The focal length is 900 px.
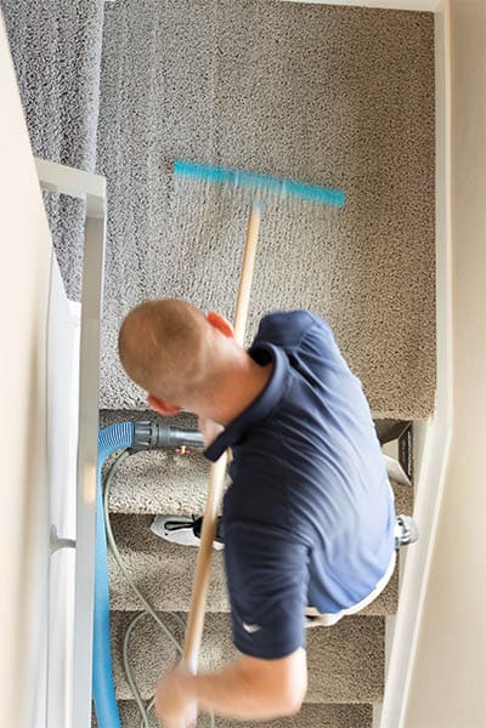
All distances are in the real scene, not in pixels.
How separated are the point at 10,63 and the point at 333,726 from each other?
204 centimetres

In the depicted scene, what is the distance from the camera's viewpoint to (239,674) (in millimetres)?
1208

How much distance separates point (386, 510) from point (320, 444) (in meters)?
0.24

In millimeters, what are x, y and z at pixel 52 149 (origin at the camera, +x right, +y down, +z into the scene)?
(-365, -411, 1727)

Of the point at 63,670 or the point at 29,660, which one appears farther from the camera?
the point at 63,670

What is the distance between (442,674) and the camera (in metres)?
1.86

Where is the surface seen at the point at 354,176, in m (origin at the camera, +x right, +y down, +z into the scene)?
(0.24, -0.40, 1.94)

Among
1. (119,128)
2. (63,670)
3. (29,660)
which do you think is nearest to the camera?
(29,660)

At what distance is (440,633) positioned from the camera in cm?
189

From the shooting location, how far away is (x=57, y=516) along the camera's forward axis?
1474 millimetres

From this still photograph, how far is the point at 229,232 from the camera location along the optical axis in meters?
1.90

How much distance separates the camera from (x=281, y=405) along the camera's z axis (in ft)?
3.91

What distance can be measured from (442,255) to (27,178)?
1149mm

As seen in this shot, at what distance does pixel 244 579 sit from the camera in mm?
1150

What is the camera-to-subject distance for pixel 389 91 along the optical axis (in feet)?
6.44

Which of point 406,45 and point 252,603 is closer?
point 252,603

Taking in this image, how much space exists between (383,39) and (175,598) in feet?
4.35

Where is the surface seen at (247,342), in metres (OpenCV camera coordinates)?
(0.01, -0.04, 1.87)

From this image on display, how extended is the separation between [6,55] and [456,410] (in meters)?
1.30

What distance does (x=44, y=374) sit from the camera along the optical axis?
119 cm

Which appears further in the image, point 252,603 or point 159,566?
point 159,566

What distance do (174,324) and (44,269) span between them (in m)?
0.20

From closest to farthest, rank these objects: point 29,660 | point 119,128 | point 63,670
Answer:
point 29,660
point 63,670
point 119,128
